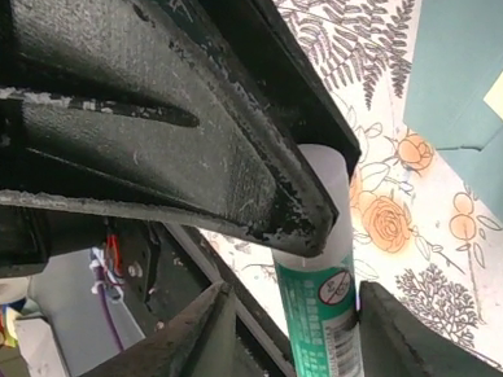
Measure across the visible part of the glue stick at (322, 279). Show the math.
True size: about 1.7 cm
Edge pixels: (277, 283), (352, 277)
Size in the image = sqrt((352 - 277)^2 + (283 - 277)^2) = 75 px
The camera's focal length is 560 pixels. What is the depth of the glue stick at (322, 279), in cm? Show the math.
Distance from the camera = focal length * true size / size in the image = 560 * 1.7 / 75 = 12.7 cm
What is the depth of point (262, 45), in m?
0.12
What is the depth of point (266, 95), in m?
0.12
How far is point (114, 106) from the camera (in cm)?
10.3
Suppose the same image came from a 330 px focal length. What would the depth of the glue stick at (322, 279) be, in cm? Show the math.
Distance from the camera = focal length * true size / size in the image = 330 * 1.7 / 75 = 7.5 cm
